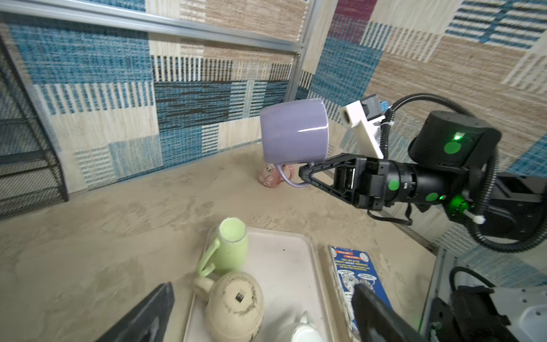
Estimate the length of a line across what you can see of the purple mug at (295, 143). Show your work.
Physical size ≈ 8.7 cm
Edge pixels: (262, 146), (328, 141)
Size in pixels = √((328 - 262)² + (146 - 141)²) = 66 px
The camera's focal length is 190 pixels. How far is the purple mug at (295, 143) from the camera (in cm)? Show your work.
Depth = focal length · physical size / size in pixels = 190 · 8.7 / 66 = 25.0 cm
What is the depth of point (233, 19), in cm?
55.0
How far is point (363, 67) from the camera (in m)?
0.647
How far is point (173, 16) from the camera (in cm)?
45.3
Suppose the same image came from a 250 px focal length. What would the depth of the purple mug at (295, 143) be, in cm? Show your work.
Depth = focal length · physical size / size in pixels = 250 · 8.7 / 66 = 33.0 cm
